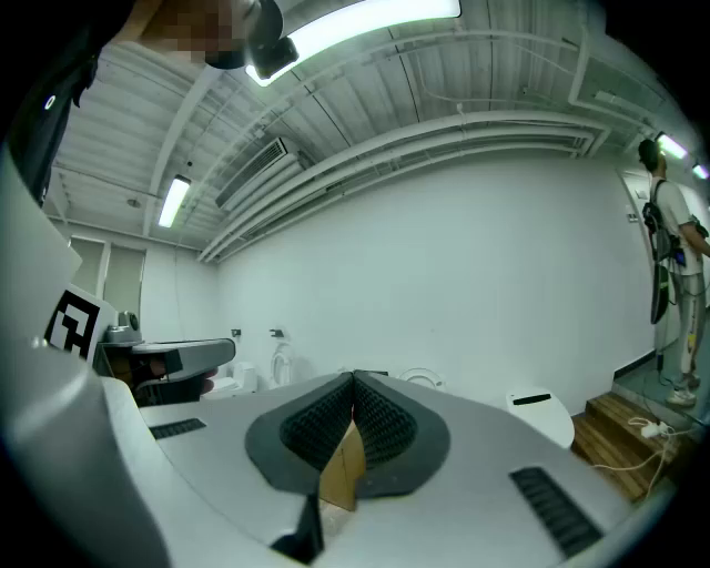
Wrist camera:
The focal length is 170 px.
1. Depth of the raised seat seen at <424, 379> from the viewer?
Around 39.6 inches.
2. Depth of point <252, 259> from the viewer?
Around 96.5 inches.
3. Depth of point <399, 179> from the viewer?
Around 58.7 inches.
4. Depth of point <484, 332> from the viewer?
Around 41.0 inches.
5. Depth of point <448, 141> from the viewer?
Around 39.2 inches.
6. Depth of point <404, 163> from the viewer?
Around 54.7 inches.
